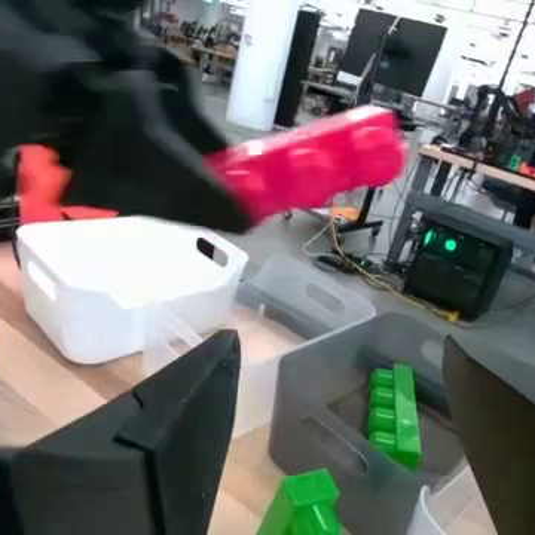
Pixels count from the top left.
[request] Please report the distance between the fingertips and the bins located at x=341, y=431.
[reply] 227 millimetres
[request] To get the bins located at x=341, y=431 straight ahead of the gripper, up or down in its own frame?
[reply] down
